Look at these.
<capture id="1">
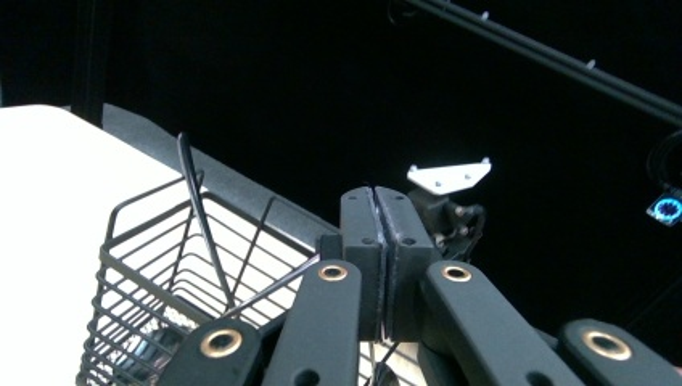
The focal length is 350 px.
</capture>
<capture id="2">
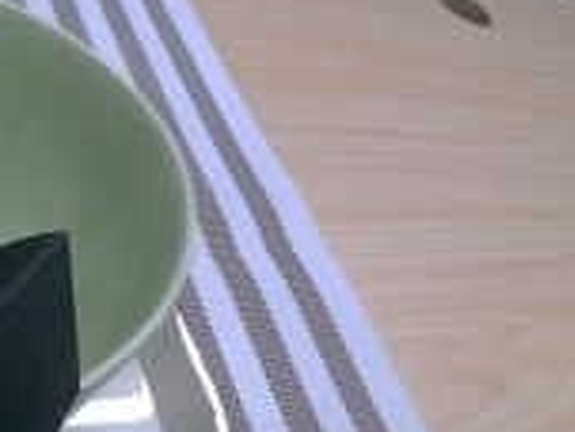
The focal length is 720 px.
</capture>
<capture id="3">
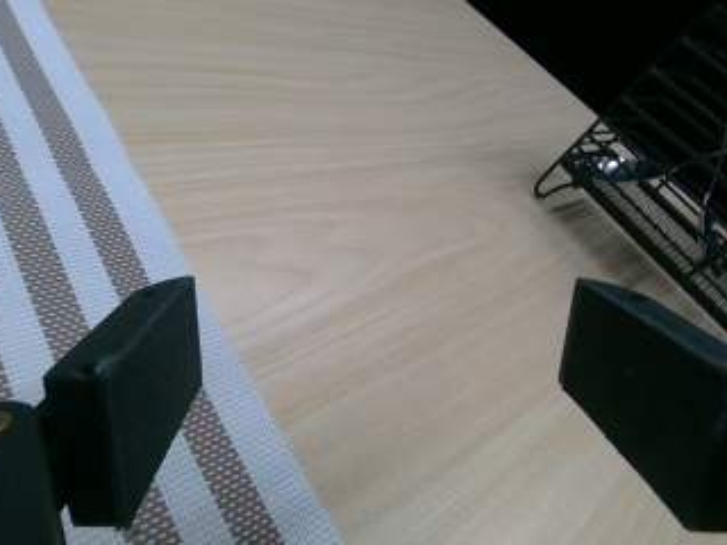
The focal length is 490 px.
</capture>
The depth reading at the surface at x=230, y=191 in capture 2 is 26.7 cm.
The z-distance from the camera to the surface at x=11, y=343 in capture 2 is 7.5 cm.
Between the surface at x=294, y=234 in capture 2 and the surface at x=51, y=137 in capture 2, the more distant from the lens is the surface at x=294, y=234 in capture 2.
